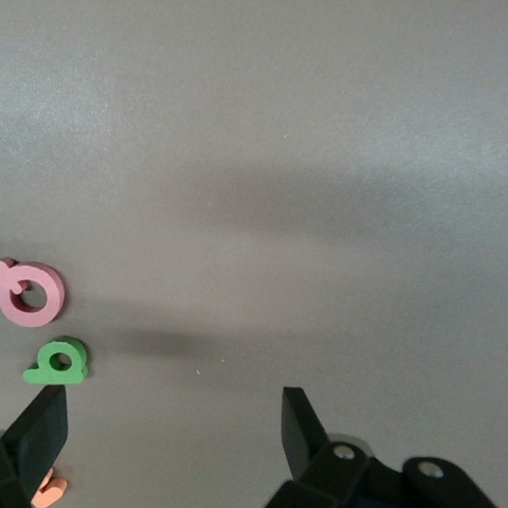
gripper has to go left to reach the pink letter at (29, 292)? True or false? true
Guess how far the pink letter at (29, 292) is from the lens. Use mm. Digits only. 212
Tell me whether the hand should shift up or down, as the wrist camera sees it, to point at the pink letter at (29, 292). up
